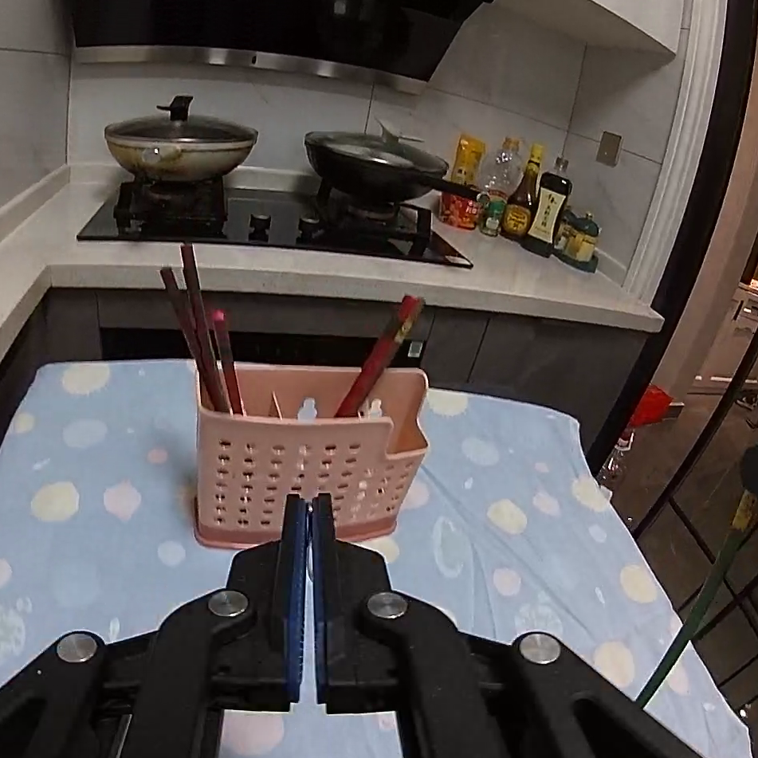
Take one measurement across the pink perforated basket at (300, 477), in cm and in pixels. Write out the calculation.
Physical size ~ 17.8 cm
Edge pixels: (196, 455), (425, 455)
Apparent size = 425 - 196 = 229 px
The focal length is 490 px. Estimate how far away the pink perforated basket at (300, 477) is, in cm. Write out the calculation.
Depth = focal length * physical size / apparent size = 490 * 17.8 / 229 = 38.1 cm
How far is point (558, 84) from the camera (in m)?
1.164
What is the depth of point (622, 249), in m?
1.086
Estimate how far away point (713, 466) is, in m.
1.932
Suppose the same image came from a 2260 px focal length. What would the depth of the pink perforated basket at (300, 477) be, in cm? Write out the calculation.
Depth = focal length * physical size / apparent size = 2260 * 17.8 / 229 = 175.7 cm
